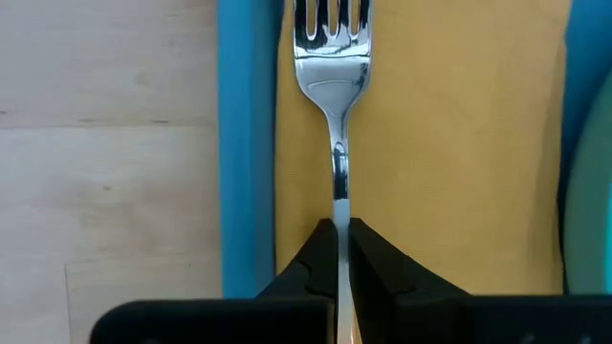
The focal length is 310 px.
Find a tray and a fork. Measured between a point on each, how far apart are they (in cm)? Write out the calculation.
Tray: pixel (247, 142), depth ≈ 9.2 cm
Fork: pixel (332, 57), depth ≈ 9.7 cm
Gap in the image plane ≈ 3.8 cm
Depth gap = 9.7 - 9.2 = 0.5 cm
Straight-line distance = sqrt(gap in the image plane^2 + depth gap^2) = sqrt(3.8^2 + 0.5^2) = 3.8 cm
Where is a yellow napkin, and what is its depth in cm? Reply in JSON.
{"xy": [450, 142], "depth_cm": 11.5}
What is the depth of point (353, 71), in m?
0.10
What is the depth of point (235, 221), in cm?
9.4
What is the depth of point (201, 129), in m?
0.10
